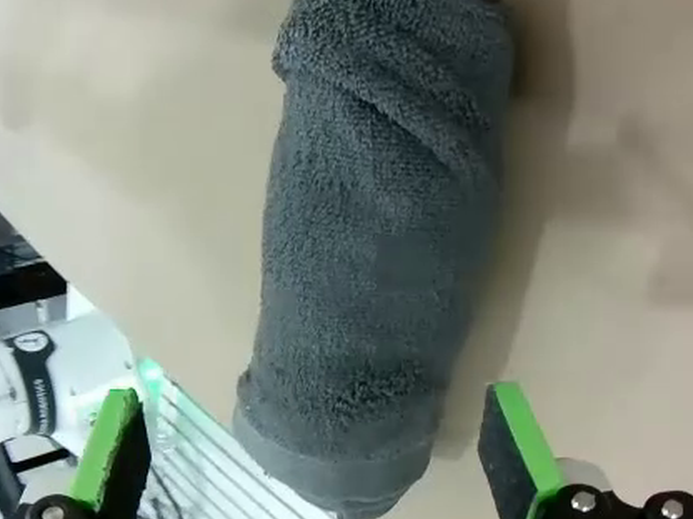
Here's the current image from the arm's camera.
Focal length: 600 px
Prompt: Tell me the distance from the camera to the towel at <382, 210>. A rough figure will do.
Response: around 175 millimeters

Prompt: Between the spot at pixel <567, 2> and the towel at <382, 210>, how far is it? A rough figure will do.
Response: around 101 millimeters

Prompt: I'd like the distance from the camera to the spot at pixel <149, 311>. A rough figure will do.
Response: around 395 millimeters

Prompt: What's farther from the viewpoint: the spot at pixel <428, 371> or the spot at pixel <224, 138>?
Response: the spot at pixel <224, 138>

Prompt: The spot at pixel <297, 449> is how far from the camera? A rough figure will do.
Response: around 210 millimeters

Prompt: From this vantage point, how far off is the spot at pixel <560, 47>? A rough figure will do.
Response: around 193 millimeters

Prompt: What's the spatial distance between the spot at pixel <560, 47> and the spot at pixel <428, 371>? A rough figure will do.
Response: around 121 millimeters

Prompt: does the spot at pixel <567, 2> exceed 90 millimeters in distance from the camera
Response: yep

